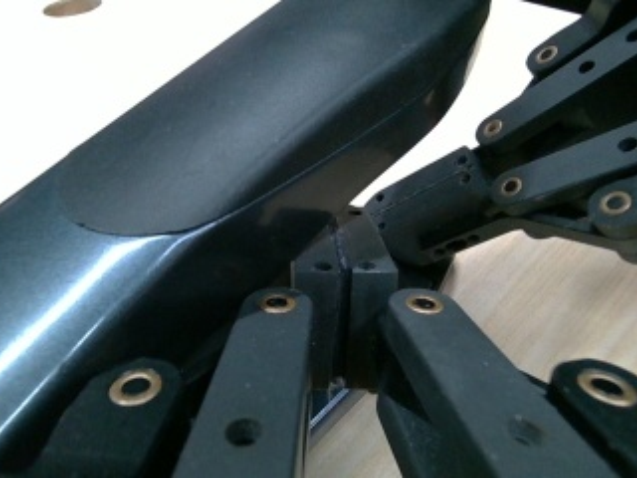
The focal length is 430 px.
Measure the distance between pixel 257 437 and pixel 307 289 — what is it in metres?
0.036

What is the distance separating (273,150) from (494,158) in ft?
0.217

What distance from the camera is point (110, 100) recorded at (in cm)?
24.8

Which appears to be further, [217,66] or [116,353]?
[217,66]

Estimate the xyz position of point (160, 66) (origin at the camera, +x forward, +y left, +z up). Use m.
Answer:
(0.277, 0.104, 0.113)

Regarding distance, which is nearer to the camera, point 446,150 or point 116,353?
point 116,353

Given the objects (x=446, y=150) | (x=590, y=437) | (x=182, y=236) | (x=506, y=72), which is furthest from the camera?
(x=506, y=72)

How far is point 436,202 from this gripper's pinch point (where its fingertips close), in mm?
33

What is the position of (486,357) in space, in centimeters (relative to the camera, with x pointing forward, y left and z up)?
(6.3, -2.4, -1.7)

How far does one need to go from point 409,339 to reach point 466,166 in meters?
0.066

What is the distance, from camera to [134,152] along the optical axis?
3.38 inches

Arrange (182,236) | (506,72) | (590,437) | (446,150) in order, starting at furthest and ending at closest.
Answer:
1. (506,72)
2. (446,150)
3. (182,236)
4. (590,437)

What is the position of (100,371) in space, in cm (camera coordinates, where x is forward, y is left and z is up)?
(6.2, 3.2, -2.0)

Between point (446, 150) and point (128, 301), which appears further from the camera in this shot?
point (446, 150)

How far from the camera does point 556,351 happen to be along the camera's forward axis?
14.1cm

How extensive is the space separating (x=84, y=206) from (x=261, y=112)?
3.8 centimetres

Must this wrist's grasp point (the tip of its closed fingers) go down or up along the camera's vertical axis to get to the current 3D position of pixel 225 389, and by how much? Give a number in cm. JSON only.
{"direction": "down", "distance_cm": 1.7}

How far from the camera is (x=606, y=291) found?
0.517 feet

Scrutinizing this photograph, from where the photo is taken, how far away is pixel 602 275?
0.532 ft

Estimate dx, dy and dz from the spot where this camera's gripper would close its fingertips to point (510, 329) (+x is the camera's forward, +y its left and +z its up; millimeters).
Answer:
(35, -60, -28)

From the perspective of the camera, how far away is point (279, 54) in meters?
0.091

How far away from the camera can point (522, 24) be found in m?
0.317

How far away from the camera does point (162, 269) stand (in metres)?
0.073

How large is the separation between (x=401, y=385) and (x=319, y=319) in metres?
0.019

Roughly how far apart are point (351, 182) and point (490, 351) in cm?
3.8

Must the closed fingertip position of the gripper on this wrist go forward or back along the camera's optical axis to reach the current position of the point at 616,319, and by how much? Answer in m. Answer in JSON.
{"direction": "forward", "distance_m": 0.038}

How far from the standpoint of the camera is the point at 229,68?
0.093 metres
